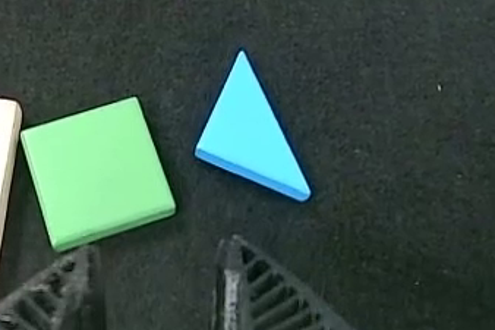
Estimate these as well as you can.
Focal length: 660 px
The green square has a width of 3.4 cm.
